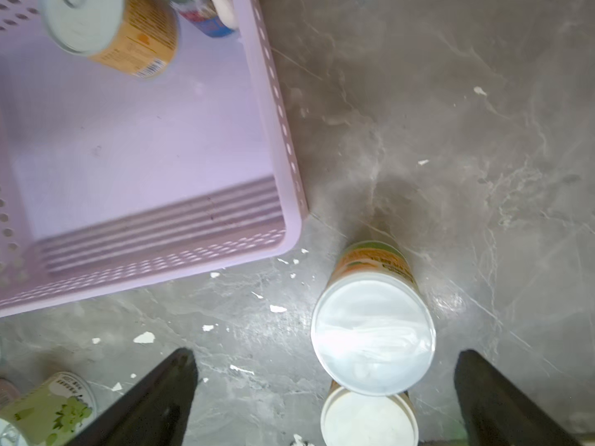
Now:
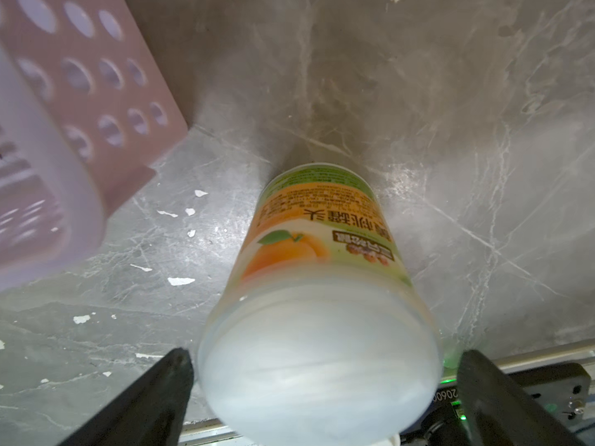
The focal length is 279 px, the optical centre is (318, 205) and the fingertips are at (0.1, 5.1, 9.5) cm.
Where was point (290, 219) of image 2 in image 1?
[360, 258]
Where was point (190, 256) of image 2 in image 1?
[288, 291]
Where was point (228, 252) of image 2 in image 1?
[312, 292]
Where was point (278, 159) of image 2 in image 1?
[351, 236]
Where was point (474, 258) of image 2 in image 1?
[482, 325]
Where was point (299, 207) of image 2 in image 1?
[365, 255]
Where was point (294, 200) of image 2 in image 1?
[362, 253]
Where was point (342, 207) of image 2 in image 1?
[388, 258]
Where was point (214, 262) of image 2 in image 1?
[301, 298]
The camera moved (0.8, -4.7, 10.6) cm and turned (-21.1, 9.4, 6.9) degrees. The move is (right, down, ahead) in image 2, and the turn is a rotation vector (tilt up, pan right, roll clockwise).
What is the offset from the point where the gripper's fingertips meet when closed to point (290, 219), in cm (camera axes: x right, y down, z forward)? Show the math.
In image 1: (360, 258)
Lens distortion: small
Without the rotation = (360, 258) rotated by (21.1, -9.4, -6.9) degrees = (313, 151)
Shift in y = 151 - 219 = -68 px
Pixels from centre = 151 - 205 = -54 px
Depth = (focal length * move down - pixels from centre * move ahead) / shift = (279 * (-4.7) - (-54) * 10.6) / (-68) = (-1311.3 - (-572.4)) / (-68) = -738.9 / (-68) = 10.9 cm
Right of the camera = (x - centre x) * depth / focal length = (290 - 318) * 10.9 / 279 = -1.1 cm
Down from the camera = (y - centre y) * depth / focal length = (219 - 205) * 10.9 / 279 = 0.5 cm
From the fingertips = (right, down, depth) - fingertips = (-1.1, 0.5, 10.9) - (0.1, 5.1, 9.5) = (-1.2, -4.6, 1.4) cm
Between the fingers? no
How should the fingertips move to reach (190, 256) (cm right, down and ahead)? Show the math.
In image 1: (288, 291)
Lens distortion: small
Without the rotation = (288, 291) rotated by (21.1, -9.4, -6.9) degrees = (247, 192)
Shift in y = 192 - 256 = -64 px
Pixels from centre = 192 - 205 = -13 px
Depth = (focal length * move down - pixels from centre * move ahead) / shift = (279 * (-4.7) - (-13) * 10.6) / (-64) = (-1311.3 - (-137.8)) / (-64) = -1173.5 / (-64) = 18.3 cm
Right of the camera ≈ -8.4 cm
Down from the camera ≈ 3.1 cm
From the fingertips = (right, down, depth) - fingertips = (-8.4, 3.1, 18.3) - (0.1, 5.1, 9.5) = (-8.5, -2.0, 8.8) cm
Between the fingers? no
